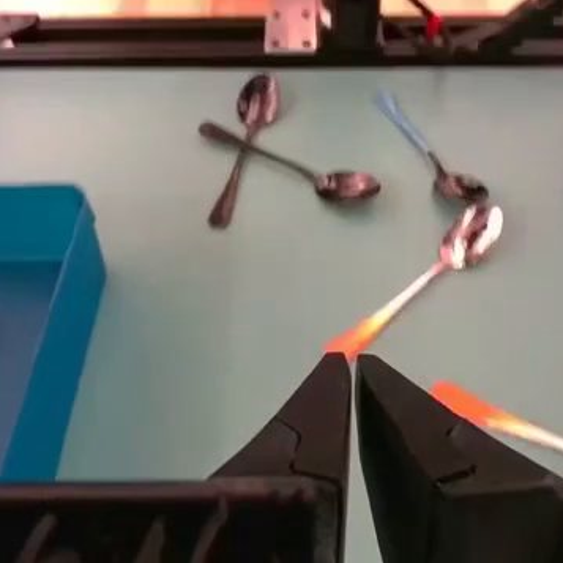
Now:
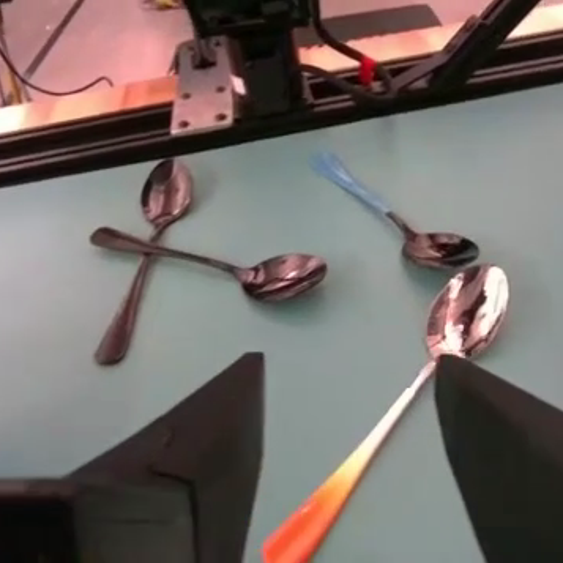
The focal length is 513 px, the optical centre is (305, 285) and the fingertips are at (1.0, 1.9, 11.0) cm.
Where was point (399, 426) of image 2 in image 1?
[413, 301]
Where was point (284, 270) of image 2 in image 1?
[352, 183]
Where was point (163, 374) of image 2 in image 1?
[257, 240]
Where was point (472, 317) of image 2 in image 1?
[474, 239]
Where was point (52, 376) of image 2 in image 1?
[177, 228]
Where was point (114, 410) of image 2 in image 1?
[223, 258]
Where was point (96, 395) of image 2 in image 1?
[210, 246]
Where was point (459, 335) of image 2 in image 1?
[464, 248]
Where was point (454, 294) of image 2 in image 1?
[466, 223]
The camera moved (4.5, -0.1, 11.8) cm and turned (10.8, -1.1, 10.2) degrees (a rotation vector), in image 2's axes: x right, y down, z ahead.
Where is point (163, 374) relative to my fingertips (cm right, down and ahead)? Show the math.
In image 1: (257, 240)
Lens distortion: small
Without the rotation = (257, 240) rotated by (-10.8, 1.1, -10.2) degrees = (268, 345)
Disparity in x = 268 − 163 = 105 px
Pixels from centre = 268 − 305 = -37 px
Depth = (focal length × move right − pixels from centre × move ahead) ÷ disparity = (513 × 4.5 − (-37) × 11.8) ÷ 105 = (2308.5 − (-436.6)) ÷ 105 = 2745.1 ÷ 105 = 26.1 cm
Right of the camera = (x − centre x) × depth ÷ focal length = (163 − 305) × 26.1 ÷ 513 = -7.2 cm
Down from the camera = (y − centre y) × depth ÷ focal length = (374 − 285) × 26.1 ÷ 513 = 4.5 cm
From the fingertips = (right, down, depth) − fingertips = (-7.2, 4.5, 26.1) − (1.0, 1.9, 11.0) = (-8.2, 2.6, 15.1) cm
Between the fingers? no
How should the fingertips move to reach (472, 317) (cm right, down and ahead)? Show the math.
In image 1: (474, 239)
Lens distortion: small
Without the rotation = (474, 239) rotated by (-10.8, 1.1, -10.2) degrees = (482, 305)
Disparity in y = 305 − 317 = -12 px
Pixels from centre = 305 − 285 = 20 px
Depth = (focal length × move down − pixels from centre × move ahead) ÷ disparity = (513 × (-0.1) − 20 × 11.8) ÷ (-12) = (-51.3 − 236) ÷ (-12) = -287.3 ÷ (-12) = 23.9 cm
Right of the camera = (x − centre x) × depth ÷ focal length = (472 − 305) × 23.9 ÷ 513 = 7.8 cm
Down from the camera = (y − centre y) × depth ÷ focal length = (317 − 285) × 23.9 ÷ 513 = 1.5 cm
From the fingertips = (right, down, depth) − fingertips = (7.8, 1.5, 23.9) − (1.0, 1.9, 11.0) = (6.8, -0.4, 12.9) cm
Between the fingers? no
